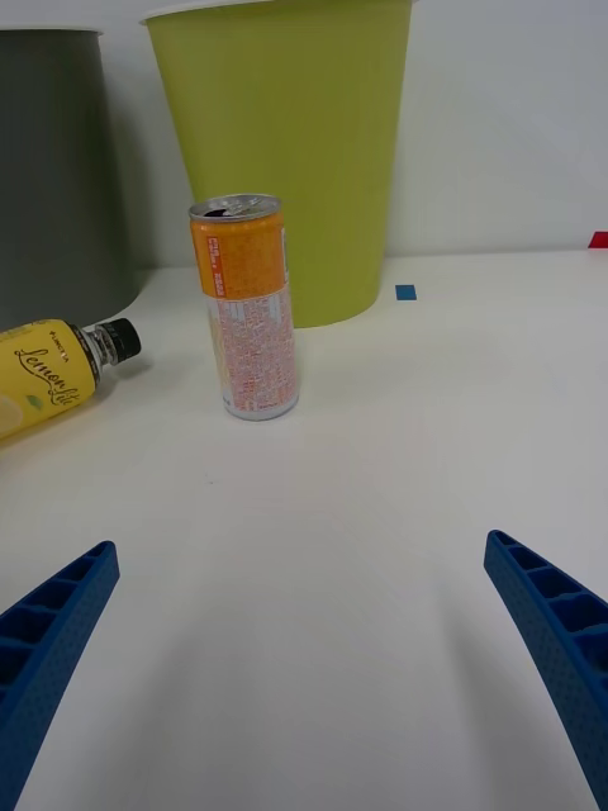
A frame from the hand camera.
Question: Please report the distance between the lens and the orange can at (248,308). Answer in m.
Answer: 0.283 m

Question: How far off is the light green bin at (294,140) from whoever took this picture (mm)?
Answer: 345 mm

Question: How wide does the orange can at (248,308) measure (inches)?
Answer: 2.0 in

